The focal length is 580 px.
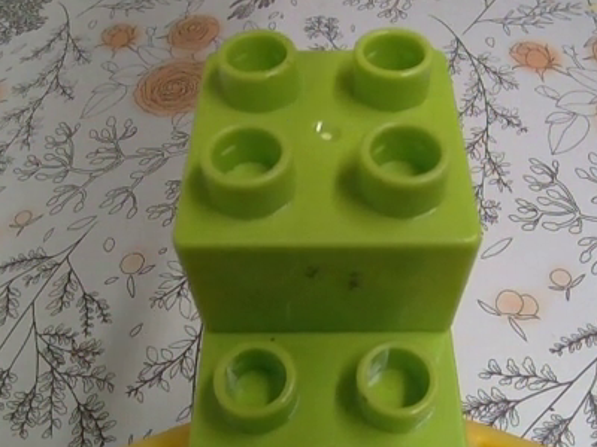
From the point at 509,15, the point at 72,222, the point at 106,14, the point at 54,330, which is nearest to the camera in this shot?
the point at 54,330

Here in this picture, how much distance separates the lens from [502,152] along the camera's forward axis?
0.23m

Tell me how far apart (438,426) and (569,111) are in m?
0.21

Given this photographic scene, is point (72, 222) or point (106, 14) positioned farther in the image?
point (106, 14)

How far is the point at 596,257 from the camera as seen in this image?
0.636 feet

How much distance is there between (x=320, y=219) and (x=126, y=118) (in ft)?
0.73

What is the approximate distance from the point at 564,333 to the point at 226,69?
154mm

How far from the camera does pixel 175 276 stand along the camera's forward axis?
208 millimetres

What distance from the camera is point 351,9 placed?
294 millimetres

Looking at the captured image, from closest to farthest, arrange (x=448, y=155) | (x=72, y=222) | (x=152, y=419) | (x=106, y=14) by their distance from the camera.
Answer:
(x=448, y=155), (x=152, y=419), (x=72, y=222), (x=106, y=14)

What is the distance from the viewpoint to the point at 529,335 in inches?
7.09

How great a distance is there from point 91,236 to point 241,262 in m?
0.18

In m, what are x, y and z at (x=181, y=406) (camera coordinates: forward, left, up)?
(0.179, 0.036, -0.056)

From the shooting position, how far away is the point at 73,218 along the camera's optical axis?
9.07 inches

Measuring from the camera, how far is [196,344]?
0.19 meters

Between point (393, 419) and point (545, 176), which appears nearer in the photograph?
point (393, 419)

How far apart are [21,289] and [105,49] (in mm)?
139

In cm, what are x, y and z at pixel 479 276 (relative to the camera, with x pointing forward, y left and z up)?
(19.5, -6.1, -1.8)

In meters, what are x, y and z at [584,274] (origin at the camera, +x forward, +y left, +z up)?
(0.191, -0.096, -0.017)

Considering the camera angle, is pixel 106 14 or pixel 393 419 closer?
pixel 393 419

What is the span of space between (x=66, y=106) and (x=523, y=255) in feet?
0.69

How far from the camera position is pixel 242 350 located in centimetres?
6.7

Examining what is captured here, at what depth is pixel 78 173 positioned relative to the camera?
0.24 metres
